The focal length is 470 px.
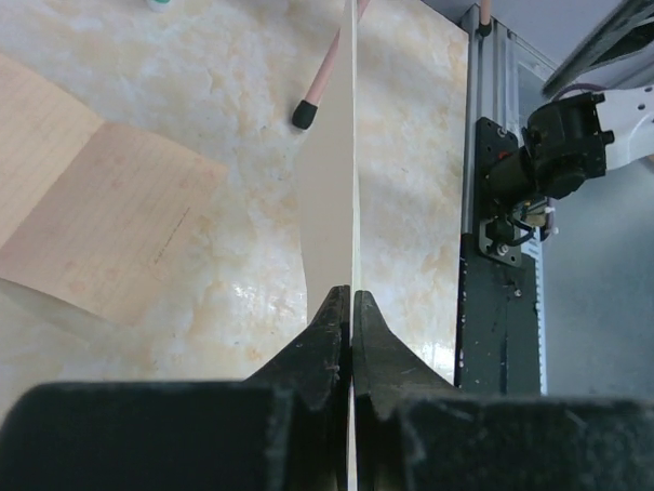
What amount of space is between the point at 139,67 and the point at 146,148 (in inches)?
3.64

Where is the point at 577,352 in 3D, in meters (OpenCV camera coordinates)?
(0.309, 0.131, 0.559)

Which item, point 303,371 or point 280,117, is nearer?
point 303,371

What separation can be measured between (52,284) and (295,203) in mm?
206

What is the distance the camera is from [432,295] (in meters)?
0.480

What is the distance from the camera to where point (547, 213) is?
2.014 ft

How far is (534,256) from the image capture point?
0.574m

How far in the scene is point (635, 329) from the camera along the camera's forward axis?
633mm

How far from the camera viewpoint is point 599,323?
23.57 inches

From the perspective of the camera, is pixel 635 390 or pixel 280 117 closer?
pixel 280 117

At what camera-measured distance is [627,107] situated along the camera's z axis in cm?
42.9

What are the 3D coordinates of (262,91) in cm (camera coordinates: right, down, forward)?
(-6.2, -14.9, 45.3)

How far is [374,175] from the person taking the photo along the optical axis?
49.1 centimetres

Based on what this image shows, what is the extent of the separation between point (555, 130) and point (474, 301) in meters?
0.196

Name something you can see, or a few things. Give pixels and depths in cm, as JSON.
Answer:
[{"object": "tan-brown creased ruled sheet", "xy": [36, 199], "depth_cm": 32.9}]

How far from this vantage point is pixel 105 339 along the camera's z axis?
32.4cm

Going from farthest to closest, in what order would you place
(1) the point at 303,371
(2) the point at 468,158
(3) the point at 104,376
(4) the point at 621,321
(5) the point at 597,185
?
(5) the point at 597,185 → (4) the point at 621,321 → (2) the point at 468,158 → (3) the point at 104,376 → (1) the point at 303,371

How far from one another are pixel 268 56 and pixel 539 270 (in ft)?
1.334
